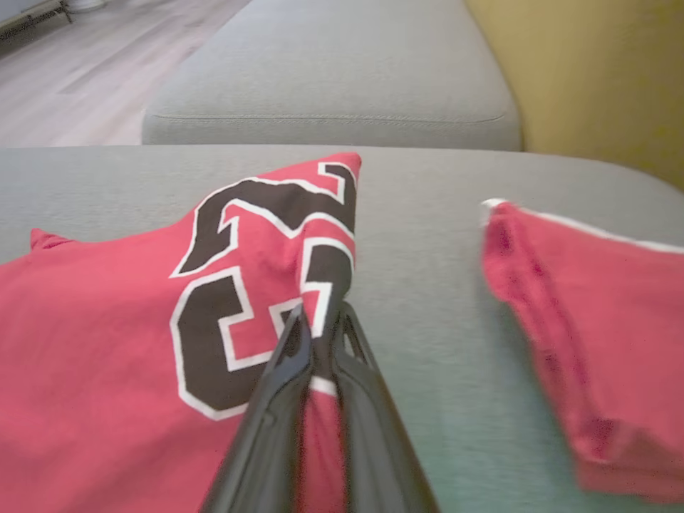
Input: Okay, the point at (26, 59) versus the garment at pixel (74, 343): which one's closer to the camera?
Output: the garment at pixel (74, 343)
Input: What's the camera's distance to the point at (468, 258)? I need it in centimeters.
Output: about 22.7 centimeters
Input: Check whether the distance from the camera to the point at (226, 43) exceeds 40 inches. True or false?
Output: false
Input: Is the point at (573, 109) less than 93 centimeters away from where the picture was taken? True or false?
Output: true
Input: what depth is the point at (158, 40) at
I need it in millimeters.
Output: about 1869 millimeters
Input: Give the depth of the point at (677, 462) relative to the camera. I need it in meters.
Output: about 0.112 meters
